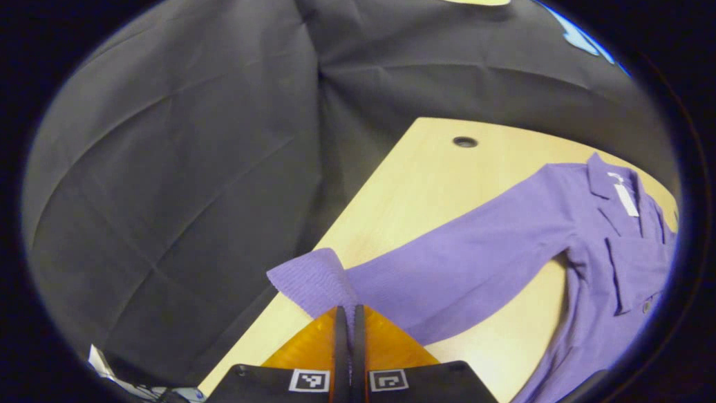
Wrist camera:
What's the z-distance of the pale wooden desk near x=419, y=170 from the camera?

Approx. 0.385 m

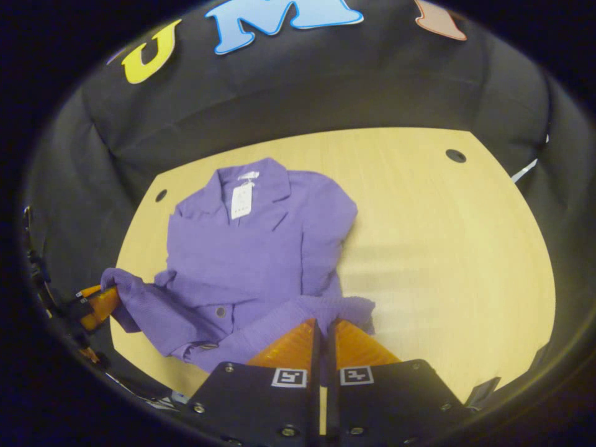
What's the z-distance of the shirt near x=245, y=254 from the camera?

Approx. 0.293 m

